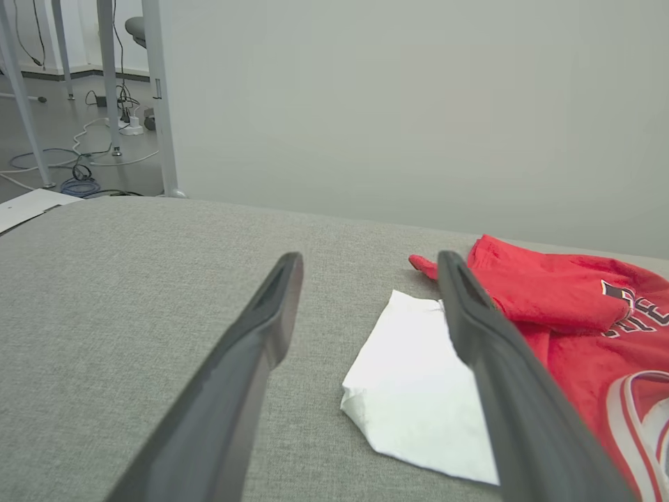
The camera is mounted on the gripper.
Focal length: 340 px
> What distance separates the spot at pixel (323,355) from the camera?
25 cm
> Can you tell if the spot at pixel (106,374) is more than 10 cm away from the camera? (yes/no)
yes
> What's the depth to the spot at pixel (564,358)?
26 cm
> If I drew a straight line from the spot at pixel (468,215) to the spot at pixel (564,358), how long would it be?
47 cm
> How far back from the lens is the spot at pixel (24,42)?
215 cm
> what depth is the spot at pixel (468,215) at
69 cm
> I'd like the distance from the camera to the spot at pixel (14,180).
113 cm
